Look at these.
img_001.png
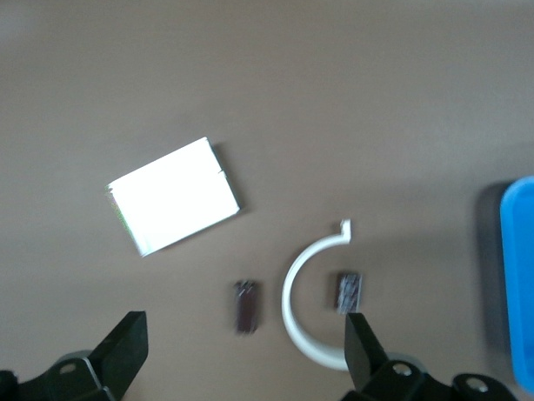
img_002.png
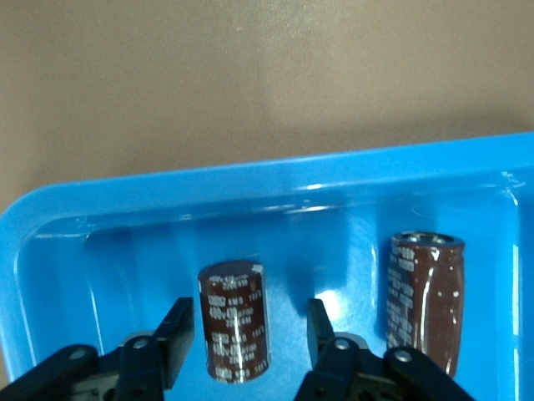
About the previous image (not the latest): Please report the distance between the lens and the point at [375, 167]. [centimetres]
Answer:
43.1 cm
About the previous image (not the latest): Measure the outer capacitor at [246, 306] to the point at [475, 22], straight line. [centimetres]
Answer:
45.7 cm
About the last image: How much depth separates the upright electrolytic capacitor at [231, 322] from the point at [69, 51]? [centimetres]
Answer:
2.2 cm
